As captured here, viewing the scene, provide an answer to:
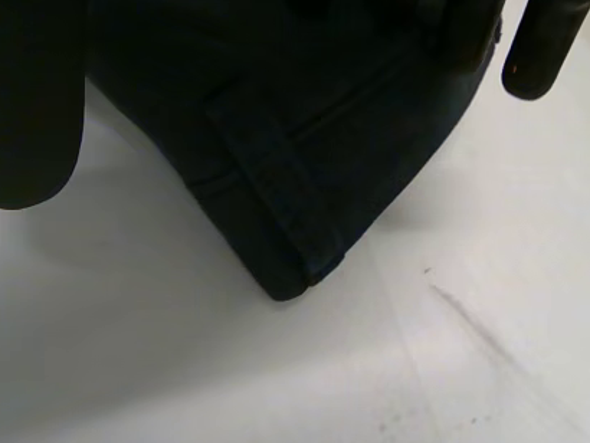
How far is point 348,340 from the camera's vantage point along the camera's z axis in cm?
16.6

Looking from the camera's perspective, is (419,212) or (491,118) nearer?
(419,212)

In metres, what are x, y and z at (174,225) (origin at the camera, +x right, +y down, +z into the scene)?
(-0.031, 0.001, 0.150)

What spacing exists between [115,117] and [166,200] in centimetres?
2.7

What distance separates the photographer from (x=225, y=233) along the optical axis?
0.504 feet

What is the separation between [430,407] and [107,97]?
12.9 cm

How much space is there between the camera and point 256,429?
138mm

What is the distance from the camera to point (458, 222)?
226 millimetres

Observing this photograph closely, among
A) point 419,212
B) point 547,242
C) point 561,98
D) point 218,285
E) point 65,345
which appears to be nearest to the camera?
point 65,345

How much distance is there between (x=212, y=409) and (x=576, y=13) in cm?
11.9

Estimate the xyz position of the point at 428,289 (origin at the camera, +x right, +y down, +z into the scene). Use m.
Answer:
(0.046, 0.023, 0.196)

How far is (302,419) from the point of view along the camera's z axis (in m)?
0.15

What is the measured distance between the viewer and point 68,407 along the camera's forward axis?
117mm

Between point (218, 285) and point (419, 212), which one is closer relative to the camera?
point (218, 285)

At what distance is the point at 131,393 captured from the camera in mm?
125

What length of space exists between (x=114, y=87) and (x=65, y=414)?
83 millimetres

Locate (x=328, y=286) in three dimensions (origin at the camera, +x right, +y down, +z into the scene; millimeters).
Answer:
(10, 19, 171)

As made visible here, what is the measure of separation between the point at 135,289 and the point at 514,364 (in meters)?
0.14

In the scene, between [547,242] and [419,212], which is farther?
[547,242]

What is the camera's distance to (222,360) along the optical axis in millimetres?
140

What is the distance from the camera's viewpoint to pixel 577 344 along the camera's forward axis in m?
0.23

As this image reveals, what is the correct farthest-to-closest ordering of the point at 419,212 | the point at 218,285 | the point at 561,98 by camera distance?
the point at 561,98 → the point at 419,212 → the point at 218,285

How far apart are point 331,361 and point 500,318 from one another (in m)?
0.09
